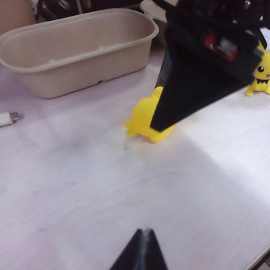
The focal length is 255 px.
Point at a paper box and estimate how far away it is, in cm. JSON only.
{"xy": [71, 50], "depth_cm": 35.0}
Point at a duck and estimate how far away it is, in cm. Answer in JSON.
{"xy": [142, 117], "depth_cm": 22.9}
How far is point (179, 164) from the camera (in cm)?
22.8
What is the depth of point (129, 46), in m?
0.29
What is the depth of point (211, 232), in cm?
18.5
